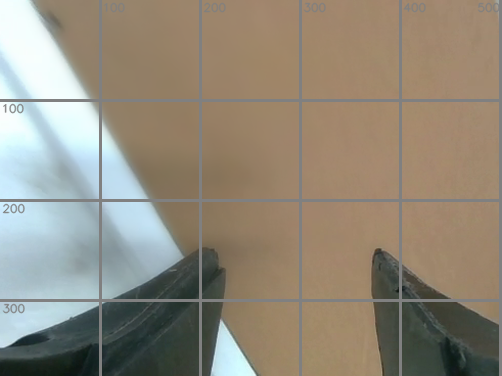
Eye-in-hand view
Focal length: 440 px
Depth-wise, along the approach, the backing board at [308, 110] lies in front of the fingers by 11.7 centimetres.
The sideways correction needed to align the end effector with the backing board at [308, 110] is 0.3 centimetres right.
